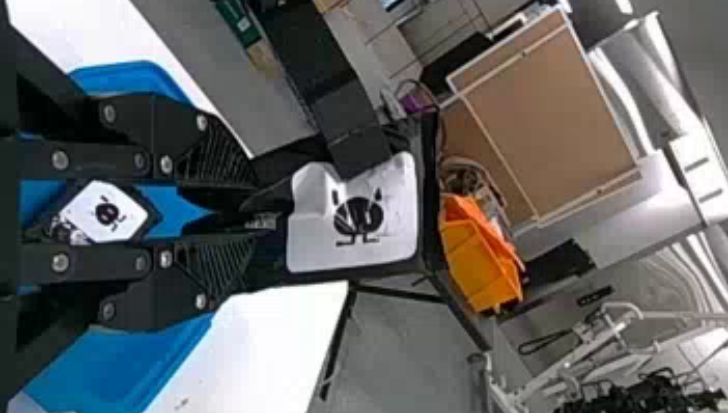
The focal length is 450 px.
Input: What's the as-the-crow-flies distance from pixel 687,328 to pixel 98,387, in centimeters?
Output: 518.2 centimeters.
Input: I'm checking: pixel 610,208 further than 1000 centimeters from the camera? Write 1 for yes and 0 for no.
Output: 0
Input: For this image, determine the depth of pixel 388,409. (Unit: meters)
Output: 2.164 meters.
